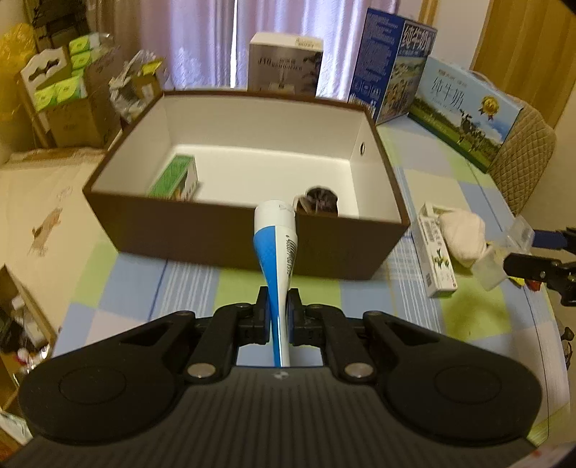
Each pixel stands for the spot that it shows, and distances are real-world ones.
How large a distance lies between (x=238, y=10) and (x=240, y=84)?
1.537 ft

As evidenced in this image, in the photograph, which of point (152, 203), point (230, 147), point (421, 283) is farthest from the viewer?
point (230, 147)

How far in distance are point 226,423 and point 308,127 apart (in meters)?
0.440

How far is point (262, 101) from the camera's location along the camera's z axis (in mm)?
393

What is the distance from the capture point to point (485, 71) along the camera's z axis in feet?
1.684

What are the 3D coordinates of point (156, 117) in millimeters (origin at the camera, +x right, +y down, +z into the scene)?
(-203, -179, 375)

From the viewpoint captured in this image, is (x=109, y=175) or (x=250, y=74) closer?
(x=109, y=175)

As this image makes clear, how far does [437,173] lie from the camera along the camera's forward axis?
1.654ft

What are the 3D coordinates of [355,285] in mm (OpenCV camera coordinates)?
(93, 72, 325)

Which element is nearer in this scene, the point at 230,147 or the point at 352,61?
the point at 230,147

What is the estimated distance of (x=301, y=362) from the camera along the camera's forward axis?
0.258 meters

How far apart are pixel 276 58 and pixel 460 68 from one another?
481mm

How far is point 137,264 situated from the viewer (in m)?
0.311

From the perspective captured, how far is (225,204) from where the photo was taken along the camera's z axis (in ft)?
0.761

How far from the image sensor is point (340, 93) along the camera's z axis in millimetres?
1443

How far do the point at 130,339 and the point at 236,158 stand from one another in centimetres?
41.5

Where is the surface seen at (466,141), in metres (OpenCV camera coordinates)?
(0.472, -0.223, 0.542)

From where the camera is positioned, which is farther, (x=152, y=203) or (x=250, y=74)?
(x=250, y=74)

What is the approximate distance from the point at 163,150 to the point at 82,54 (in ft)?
3.606

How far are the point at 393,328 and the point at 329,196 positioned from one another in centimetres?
30.0

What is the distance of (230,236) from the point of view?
0.269 meters

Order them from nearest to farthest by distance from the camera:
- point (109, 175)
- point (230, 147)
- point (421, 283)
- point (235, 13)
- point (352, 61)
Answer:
point (109, 175)
point (421, 283)
point (230, 147)
point (235, 13)
point (352, 61)

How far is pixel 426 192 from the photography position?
0.459 metres
